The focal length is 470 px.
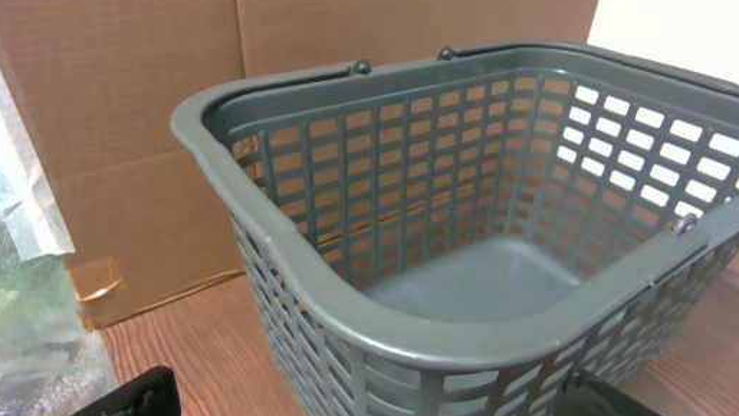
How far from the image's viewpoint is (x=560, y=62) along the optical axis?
503 mm

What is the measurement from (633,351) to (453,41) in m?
0.427

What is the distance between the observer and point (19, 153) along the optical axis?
1.266 feet

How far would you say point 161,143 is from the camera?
451 mm

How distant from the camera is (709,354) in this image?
50.7 centimetres

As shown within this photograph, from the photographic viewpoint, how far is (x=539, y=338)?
15.3 centimetres

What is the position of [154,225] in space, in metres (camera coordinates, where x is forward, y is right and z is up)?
(0.485, -0.225, -0.018)

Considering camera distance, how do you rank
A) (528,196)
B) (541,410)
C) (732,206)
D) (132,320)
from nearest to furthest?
(732,206), (541,410), (132,320), (528,196)

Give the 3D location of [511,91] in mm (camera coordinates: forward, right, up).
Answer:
(510, 152, 125)

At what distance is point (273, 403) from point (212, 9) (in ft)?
1.201

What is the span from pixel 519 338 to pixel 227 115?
266mm

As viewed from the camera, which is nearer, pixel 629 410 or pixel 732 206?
pixel 629 410

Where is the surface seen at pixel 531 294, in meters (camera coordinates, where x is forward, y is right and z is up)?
(0.529, 0.184, -0.098)

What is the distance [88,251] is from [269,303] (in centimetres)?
24.6

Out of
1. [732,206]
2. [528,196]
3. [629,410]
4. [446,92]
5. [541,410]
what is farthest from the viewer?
[528,196]

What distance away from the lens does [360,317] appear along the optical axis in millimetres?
160

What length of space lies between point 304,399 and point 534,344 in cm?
27.0

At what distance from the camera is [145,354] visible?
47.5 centimetres

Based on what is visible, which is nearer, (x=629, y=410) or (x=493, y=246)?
(x=629, y=410)

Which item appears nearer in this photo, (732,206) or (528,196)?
(732,206)

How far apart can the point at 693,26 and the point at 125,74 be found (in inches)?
28.93

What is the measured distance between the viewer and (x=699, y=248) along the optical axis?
20.8 centimetres

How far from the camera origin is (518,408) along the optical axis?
24.4 cm
